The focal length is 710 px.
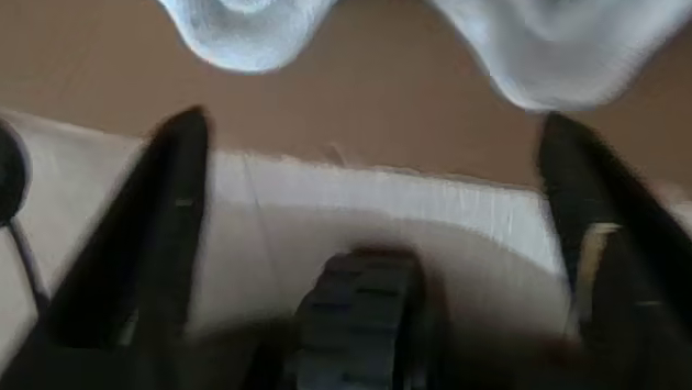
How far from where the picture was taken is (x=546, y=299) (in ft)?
1.472

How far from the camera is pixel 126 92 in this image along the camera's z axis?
10.03 inches

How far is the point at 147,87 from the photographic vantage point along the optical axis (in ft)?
0.841

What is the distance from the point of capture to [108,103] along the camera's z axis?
252 millimetres

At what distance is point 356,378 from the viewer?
36.5 cm

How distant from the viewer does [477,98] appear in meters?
0.249

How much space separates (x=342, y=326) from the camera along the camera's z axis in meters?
0.381

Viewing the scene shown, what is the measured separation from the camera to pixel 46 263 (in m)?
0.571
